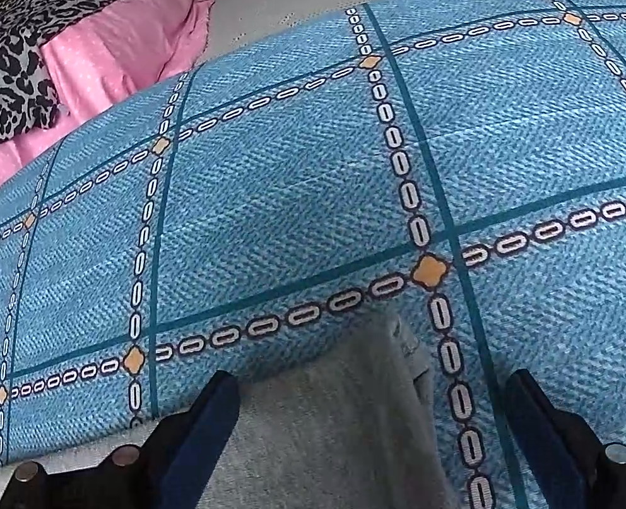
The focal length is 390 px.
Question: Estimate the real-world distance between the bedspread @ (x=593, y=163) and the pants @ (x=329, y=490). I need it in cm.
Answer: 15.7 centimetres

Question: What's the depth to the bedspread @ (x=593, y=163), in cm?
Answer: 12.6 centimetres

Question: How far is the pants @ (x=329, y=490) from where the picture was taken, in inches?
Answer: 3.9 inches

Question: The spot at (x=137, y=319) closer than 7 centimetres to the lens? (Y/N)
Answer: N

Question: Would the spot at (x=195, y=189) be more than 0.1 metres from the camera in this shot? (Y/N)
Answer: Y

